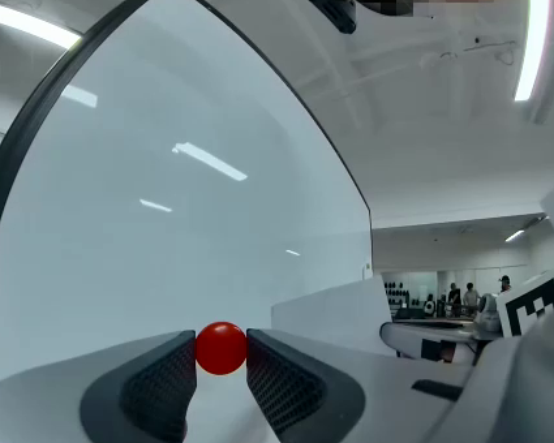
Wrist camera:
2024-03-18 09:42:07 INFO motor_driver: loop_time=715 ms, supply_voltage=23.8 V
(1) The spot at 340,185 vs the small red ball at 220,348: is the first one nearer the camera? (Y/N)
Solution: N
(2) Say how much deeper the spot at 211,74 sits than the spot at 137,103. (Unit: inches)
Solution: 3.3
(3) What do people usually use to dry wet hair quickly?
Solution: A hair dryer
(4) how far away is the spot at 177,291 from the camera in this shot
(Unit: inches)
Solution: 5.6
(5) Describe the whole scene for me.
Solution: A dark two-fingered gripper holds a shiny red ball in front of a large, glossy white surface with light reflections on it. To the right is a bright room with a white ceiling and long lights, and a few people are in the background. Part of a black and white marker pattern can be seen at the right edge.
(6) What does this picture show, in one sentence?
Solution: It shows a wide-angle view of a gripper pinching a round red object in a bright, white indoor room.
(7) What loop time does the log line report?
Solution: 715 ms
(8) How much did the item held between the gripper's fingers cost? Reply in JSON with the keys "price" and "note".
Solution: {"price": null, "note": "The photo can't show what it cost."}
